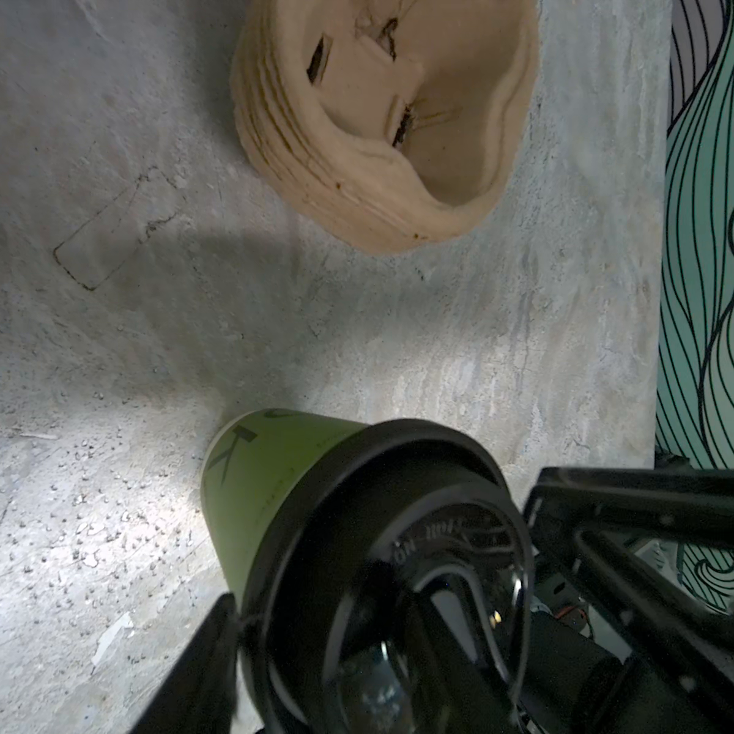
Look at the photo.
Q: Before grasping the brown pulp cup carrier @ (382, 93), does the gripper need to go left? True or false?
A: false
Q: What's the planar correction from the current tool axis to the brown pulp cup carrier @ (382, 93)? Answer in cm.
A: Move the gripper 3.0 cm to the right and 11.0 cm up.
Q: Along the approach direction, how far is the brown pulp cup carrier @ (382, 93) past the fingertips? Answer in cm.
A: Still 15.2 cm.
